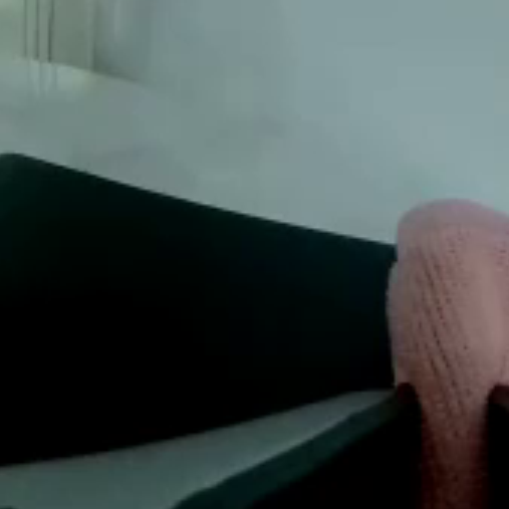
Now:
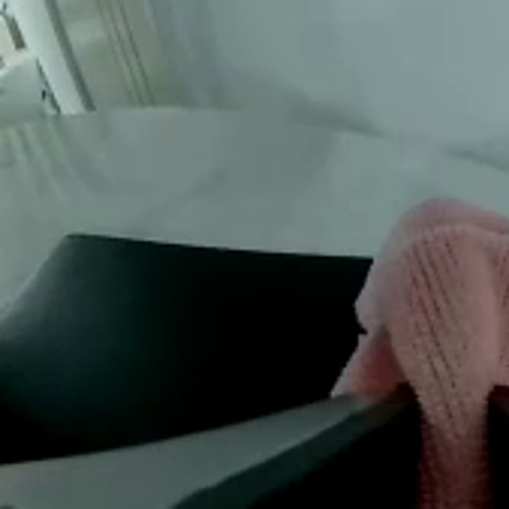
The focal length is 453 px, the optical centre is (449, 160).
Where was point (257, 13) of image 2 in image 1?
[209, 16]
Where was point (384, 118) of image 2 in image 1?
[305, 137]
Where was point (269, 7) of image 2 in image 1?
[224, 13]
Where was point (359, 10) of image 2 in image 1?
[313, 36]
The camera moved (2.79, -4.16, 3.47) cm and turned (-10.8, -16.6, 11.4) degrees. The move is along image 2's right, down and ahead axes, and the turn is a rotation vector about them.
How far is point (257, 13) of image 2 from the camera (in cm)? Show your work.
Match in image 1: (209, 16)
Lens distortion: too large to triangulate
Estimated depth ~ 34.4 cm
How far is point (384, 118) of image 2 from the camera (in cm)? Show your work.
Match in image 1: (305, 137)
Lens distortion: small
Without the rotation = (305, 137) rotated by (10.8, 16.6, -11.4) degrees = (429, 68)
Parallax in y = 68 - 118 = -50 px
Pixels from centre = 68 - 160 = -92 px
Depth = (focal length * move down - pixels from centre * move ahead) / parallax = (453 * (-4.16) - (-92) * 3.47) / (-50) = (-1884.48 - (-319.24)) / (-50) = -1565.24 / (-50) = 31.3 cm
